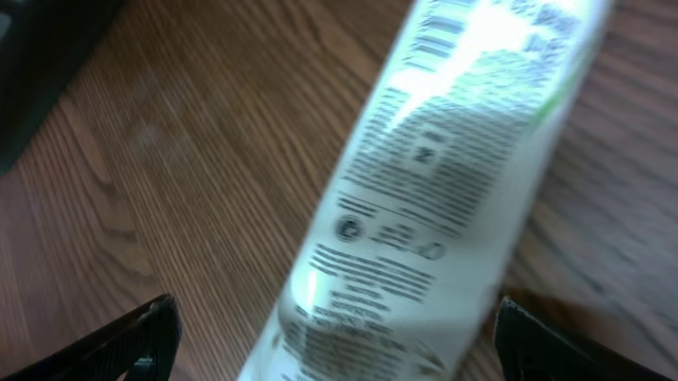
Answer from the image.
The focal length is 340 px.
Q1. What's the left-right separation from the fingertips to the white tube?
A1. 0.6 in right

